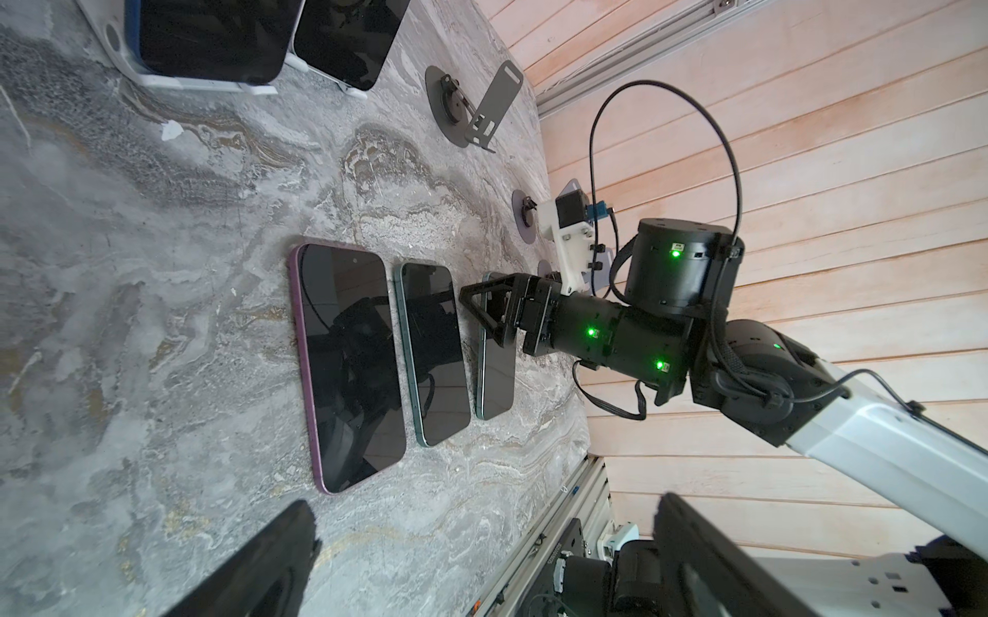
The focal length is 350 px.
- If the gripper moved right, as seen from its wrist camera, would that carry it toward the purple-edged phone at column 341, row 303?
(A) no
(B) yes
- A
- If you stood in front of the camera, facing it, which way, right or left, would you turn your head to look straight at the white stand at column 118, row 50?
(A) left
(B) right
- B
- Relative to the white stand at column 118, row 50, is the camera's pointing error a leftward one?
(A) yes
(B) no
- B
